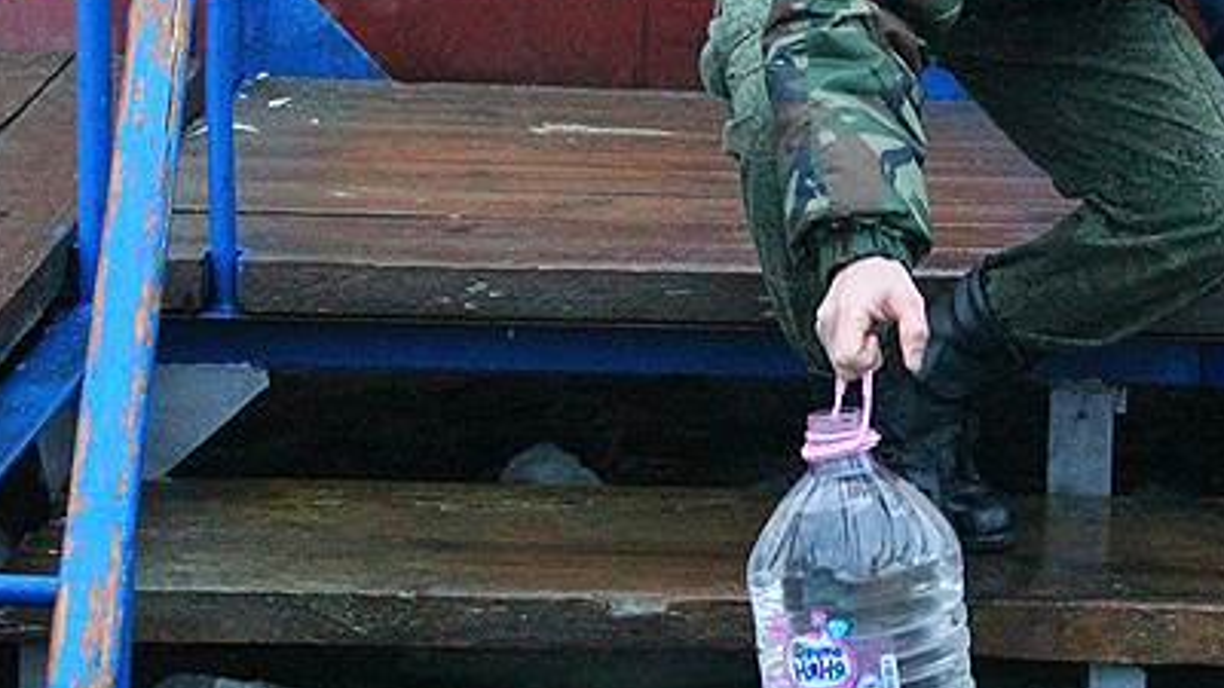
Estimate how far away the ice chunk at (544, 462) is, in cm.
454.3
